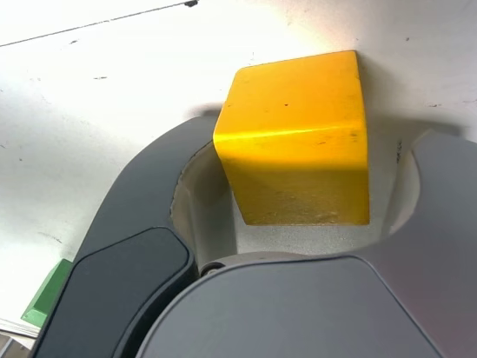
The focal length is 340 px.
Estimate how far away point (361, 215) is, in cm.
10.0
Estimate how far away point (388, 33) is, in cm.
10.4
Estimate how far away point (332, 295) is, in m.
0.054
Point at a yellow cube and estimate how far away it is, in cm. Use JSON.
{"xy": [291, 136], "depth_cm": 8.7}
